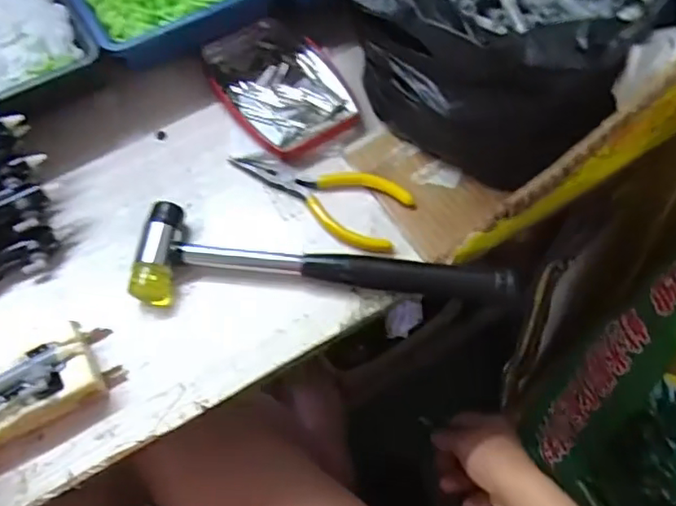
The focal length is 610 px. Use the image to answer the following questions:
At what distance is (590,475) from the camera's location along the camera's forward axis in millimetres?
692

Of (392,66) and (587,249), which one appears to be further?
(587,249)

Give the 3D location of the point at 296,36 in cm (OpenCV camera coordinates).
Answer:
(-3.2, -16.9, 47.7)

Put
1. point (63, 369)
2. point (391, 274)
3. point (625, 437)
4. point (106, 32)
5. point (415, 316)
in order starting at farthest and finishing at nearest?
point (415, 316)
point (625, 437)
point (106, 32)
point (391, 274)
point (63, 369)

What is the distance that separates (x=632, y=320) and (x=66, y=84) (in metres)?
0.49

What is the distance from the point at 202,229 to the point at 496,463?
27.2 centimetres

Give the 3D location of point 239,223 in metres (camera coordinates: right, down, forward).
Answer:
(-0.066, -0.020, 0.410)

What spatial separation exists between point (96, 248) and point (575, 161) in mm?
301

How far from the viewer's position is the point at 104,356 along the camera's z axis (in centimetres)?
36.1

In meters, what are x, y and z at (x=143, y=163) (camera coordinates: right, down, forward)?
(-0.136, -0.063, 0.427)

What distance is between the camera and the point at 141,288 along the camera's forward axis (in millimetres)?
364

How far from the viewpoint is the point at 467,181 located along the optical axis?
41.7cm

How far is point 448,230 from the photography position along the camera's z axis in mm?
402

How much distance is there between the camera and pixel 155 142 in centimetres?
43.6

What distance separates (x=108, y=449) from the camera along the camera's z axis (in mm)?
337

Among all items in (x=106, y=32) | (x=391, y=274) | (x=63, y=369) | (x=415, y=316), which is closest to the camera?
(x=63, y=369)

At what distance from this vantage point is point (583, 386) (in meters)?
0.64

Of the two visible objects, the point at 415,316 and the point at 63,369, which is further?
the point at 415,316

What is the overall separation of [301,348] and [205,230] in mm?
109

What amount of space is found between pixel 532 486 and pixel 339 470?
1.309ft

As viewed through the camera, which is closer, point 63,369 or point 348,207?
point 63,369

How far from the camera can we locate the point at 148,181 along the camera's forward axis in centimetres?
42.1

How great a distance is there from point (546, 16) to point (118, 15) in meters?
0.29
